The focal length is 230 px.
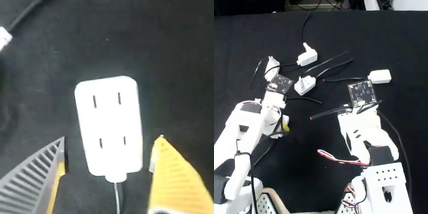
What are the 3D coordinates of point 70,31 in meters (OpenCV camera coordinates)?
(-0.019, -0.040, 0.123)

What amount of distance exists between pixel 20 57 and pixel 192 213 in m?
0.108

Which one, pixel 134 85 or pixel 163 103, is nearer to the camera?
pixel 134 85

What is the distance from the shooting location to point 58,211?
150mm

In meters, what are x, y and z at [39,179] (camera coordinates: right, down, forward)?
(-0.028, 0.030, 0.093)

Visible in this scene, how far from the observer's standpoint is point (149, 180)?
0.480 ft

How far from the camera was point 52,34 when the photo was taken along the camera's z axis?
123 millimetres

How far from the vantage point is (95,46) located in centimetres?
12.6

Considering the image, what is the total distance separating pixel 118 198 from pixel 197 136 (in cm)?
6.1

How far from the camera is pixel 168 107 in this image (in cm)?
13.6

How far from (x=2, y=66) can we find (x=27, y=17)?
1.19 inches

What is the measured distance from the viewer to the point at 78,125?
0.446ft

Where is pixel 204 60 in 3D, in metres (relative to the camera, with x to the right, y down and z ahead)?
(0.051, -0.025, 0.130)

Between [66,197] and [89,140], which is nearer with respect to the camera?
[89,140]

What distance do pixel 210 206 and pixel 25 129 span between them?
0.329 ft

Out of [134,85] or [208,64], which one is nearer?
[134,85]

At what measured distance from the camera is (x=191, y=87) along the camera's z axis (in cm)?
13.4

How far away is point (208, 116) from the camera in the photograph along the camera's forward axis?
138 millimetres

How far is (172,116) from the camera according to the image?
0.137 meters

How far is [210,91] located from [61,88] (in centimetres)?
8.2

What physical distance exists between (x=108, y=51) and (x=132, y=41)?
0.013 meters
